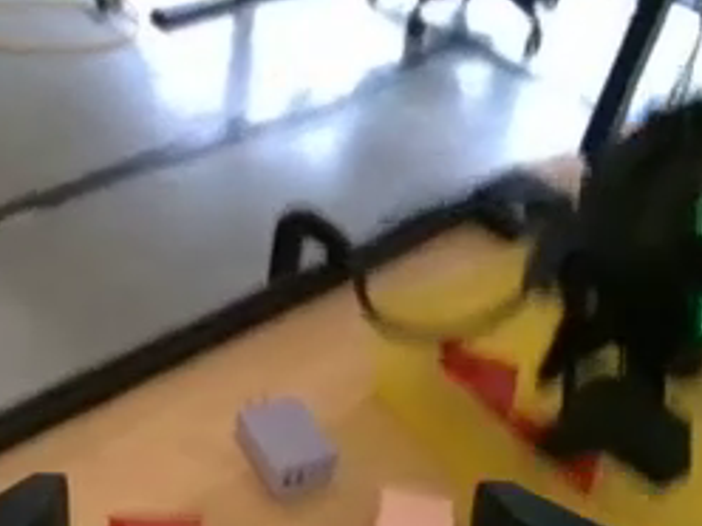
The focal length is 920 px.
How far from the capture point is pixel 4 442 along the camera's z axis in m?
0.55

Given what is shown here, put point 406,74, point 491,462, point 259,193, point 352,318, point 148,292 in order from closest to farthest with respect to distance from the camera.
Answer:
point 491,462 → point 352,318 → point 148,292 → point 259,193 → point 406,74

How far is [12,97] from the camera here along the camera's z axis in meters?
2.48

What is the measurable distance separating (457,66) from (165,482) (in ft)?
8.60

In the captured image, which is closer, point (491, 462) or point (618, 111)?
point (491, 462)

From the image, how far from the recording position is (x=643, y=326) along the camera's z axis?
50.8 centimetres

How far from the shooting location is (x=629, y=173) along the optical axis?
17.51 inches

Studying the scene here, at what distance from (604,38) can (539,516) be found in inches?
134.35

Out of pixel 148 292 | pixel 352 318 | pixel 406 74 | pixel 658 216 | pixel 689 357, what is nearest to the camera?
pixel 658 216

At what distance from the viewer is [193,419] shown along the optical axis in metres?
0.60

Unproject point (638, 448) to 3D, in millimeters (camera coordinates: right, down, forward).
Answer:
(137, 92, 470)

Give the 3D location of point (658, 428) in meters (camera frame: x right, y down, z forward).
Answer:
(0.146, 0.082, 0.472)

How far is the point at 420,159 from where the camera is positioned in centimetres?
258.5

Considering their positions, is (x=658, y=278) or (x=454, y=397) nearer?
(x=658, y=278)

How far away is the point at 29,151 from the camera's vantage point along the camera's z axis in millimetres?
2302

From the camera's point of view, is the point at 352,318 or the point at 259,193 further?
the point at 259,193

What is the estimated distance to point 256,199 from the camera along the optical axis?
90.53 inches

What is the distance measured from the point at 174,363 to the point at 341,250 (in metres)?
0.17

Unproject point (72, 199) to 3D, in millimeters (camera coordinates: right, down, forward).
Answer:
(-677, -157, 2168)

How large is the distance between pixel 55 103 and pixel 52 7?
0.60 metres

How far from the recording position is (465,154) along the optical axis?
263.5 centimetres

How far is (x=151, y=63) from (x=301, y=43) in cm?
50.8

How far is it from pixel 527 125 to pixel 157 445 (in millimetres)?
2361
